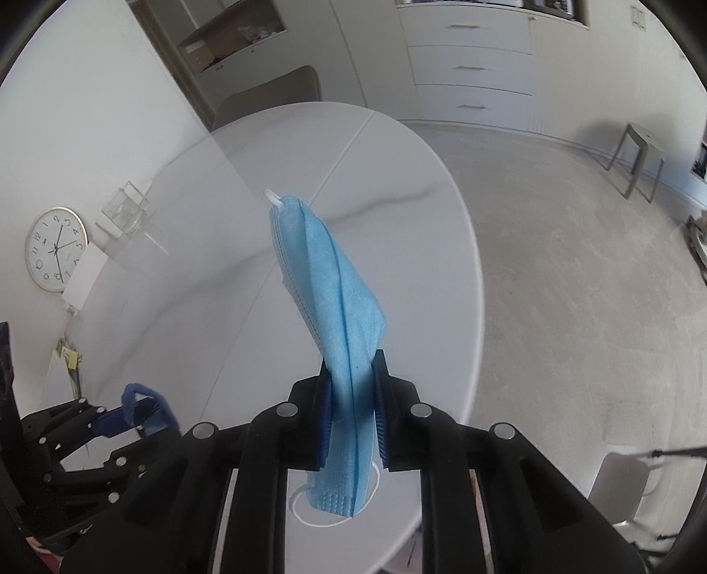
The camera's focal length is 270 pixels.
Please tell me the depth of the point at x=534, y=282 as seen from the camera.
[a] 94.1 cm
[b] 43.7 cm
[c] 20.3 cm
a
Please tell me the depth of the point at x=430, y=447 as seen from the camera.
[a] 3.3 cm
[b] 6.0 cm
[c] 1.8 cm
b
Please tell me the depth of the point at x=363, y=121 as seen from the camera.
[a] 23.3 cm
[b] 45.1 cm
b
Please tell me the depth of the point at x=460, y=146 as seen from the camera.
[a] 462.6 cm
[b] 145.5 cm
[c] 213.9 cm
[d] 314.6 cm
b
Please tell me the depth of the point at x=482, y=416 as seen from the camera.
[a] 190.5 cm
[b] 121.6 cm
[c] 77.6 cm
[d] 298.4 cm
c
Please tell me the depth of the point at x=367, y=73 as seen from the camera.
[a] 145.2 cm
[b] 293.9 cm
a
